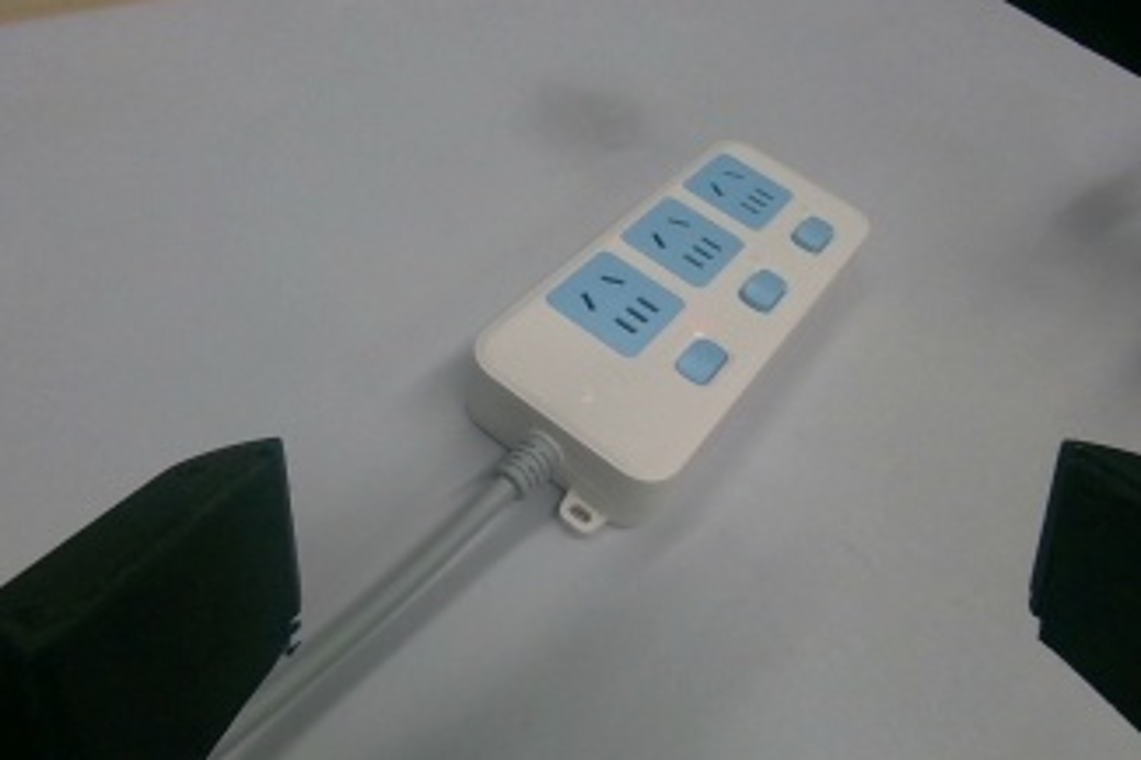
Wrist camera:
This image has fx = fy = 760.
The real width of the power strip at (624,355) is roughly 2.8 in.
The distance between the lens and the power strip at (624,355) is 9.0 in.
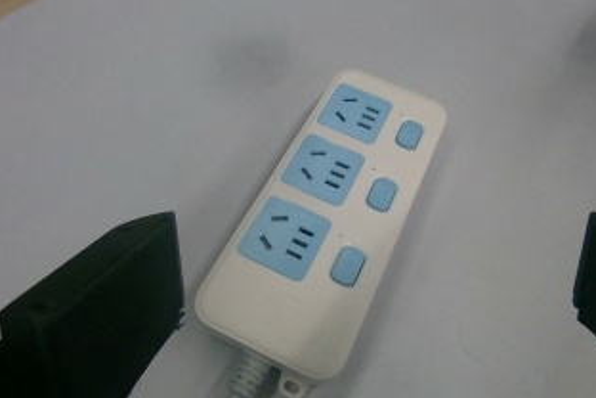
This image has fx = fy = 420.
The distance between the lens and the power strip at (291,284) is 7.3 in.
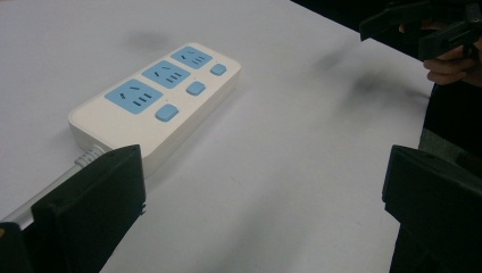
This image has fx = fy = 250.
The distance between the lens and the power strip at (148,112) is 7.7 in.
